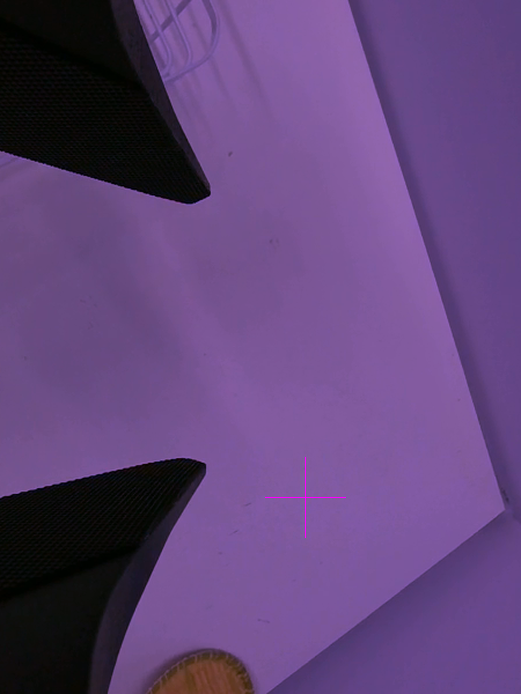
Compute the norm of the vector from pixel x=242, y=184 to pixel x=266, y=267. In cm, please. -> I get 7.5 centimetres.
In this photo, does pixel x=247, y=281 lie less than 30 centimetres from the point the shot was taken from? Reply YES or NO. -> NO
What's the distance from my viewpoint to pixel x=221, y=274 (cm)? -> Roughly 39.6 centimetres.
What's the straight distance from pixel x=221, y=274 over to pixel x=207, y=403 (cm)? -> My estimate is 12.2 centimetres.
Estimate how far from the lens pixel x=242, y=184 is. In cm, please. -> Depth: 37.9 centimetres.
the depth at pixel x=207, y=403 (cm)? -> Looks like 43.0 centimetres.
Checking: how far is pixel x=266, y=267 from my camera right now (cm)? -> Maybe 40.9 centimetres.
